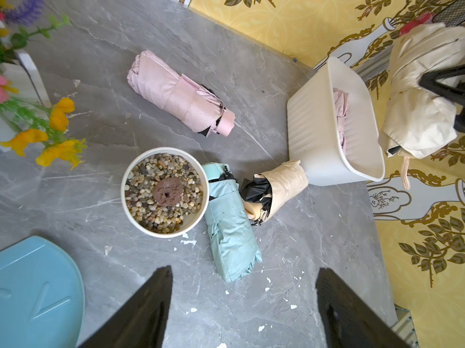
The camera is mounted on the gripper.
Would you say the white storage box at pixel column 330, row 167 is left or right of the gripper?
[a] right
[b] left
[a] right
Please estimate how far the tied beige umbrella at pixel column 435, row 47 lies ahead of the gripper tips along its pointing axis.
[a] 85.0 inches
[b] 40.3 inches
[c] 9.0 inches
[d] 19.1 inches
[c] 9.0 inches
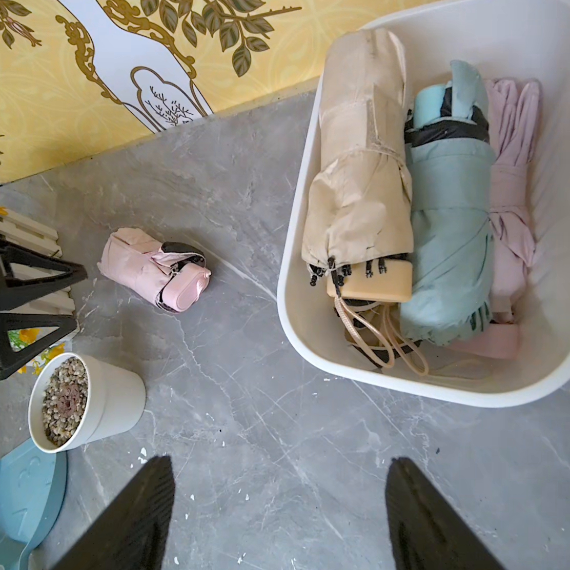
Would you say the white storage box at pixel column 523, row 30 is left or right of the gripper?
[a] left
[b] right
[b] right
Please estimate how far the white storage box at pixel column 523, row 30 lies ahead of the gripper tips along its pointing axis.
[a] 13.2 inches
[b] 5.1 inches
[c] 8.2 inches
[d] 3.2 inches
[c] 8.2 inches
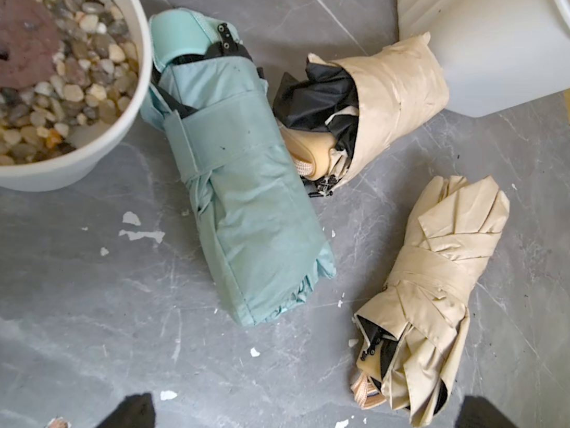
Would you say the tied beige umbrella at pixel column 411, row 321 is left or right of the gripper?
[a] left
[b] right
[b] right
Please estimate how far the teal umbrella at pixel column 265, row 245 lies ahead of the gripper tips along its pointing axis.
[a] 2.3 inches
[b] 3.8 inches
[b] 3.8 inches
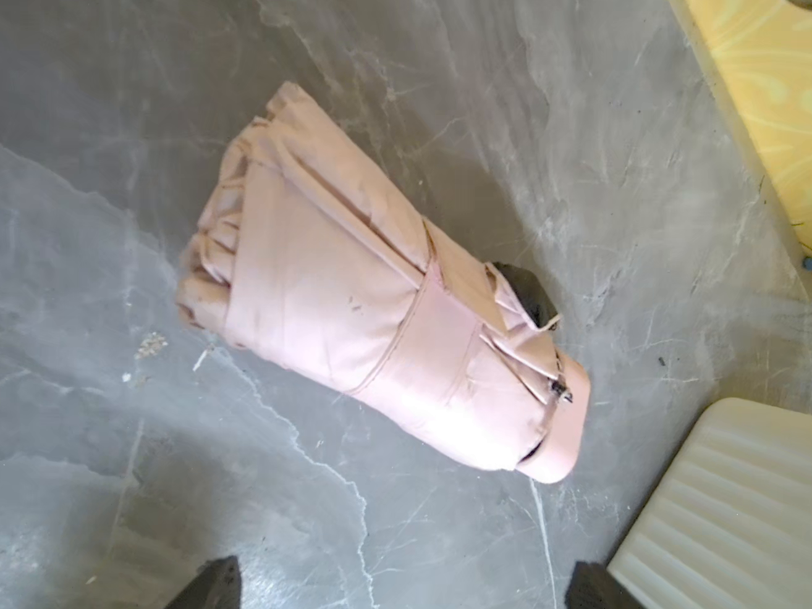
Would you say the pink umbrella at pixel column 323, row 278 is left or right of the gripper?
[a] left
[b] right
[a] left
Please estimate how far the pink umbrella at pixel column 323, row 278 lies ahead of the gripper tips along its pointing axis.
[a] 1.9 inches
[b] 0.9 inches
[a] 1.9 inches
